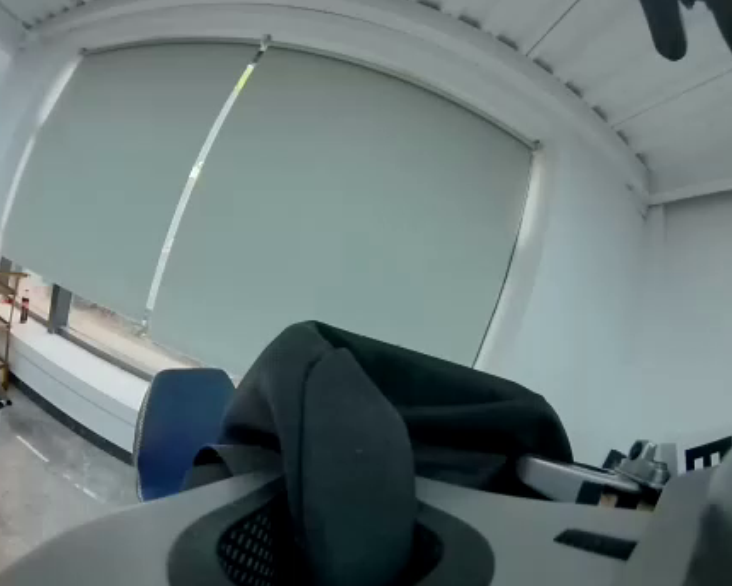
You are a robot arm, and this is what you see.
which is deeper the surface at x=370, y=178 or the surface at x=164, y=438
the surface at x=370, y=178
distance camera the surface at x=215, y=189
about 113.0cm
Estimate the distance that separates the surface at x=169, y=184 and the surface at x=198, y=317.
about 73.5cm
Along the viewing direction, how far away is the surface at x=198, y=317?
about 107.7cm
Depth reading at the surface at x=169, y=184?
about 108.3cm
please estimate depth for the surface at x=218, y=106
about 115.3cm
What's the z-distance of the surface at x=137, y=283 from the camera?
about 102.0cm
